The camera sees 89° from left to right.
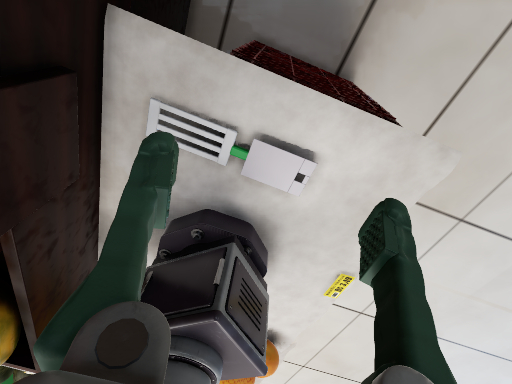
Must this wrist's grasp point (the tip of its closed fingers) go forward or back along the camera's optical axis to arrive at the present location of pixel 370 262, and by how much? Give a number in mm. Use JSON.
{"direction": "back", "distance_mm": 27}

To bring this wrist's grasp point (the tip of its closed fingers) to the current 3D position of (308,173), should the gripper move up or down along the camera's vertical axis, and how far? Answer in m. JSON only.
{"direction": "up", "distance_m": 0.029}

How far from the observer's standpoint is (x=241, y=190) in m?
0.478

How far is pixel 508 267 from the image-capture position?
1.429 meters

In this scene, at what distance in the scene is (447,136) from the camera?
42.38 inches

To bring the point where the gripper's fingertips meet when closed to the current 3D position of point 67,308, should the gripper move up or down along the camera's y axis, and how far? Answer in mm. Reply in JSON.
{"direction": "down", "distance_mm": 26}

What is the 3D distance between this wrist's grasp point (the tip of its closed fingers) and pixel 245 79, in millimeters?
289

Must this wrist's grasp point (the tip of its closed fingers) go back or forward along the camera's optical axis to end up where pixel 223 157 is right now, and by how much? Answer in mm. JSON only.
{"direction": "forward", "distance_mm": 298}

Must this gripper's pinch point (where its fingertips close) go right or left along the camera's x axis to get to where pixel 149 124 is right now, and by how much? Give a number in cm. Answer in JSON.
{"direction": "left", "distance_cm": 18.2}

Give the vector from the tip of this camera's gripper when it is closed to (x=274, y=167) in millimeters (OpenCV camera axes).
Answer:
(21, -39, 293)

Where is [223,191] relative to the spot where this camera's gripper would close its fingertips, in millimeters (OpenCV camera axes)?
(-71, 1, 347)

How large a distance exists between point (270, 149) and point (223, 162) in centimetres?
8.4

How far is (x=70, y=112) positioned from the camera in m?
0.324

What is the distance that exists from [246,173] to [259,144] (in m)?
0.058

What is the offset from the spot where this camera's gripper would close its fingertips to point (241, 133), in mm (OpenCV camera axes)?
(-33, -93, 283)

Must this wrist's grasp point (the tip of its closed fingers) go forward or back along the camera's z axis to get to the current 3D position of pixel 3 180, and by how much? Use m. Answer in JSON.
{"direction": "forward", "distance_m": 0.127}

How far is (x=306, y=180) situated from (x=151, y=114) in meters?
0.271

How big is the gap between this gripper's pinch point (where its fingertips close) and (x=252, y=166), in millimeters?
300

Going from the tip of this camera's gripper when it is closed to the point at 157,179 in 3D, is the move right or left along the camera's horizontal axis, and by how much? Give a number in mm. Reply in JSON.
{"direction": "left", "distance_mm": 47}

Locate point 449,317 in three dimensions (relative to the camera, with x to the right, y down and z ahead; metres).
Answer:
(1.277, 0.828, 1.708)
